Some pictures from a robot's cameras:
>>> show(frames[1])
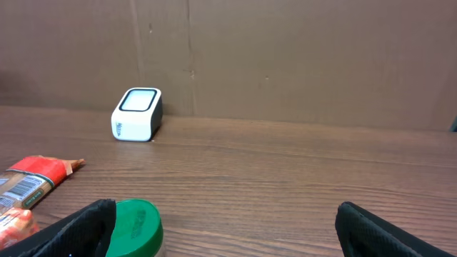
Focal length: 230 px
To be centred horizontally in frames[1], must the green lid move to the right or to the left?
right
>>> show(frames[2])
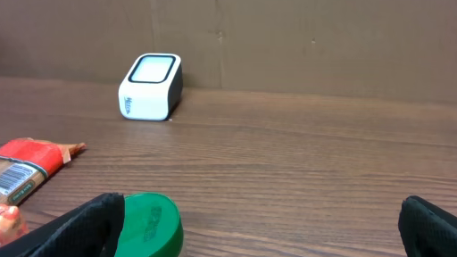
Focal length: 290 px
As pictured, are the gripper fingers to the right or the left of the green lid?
right
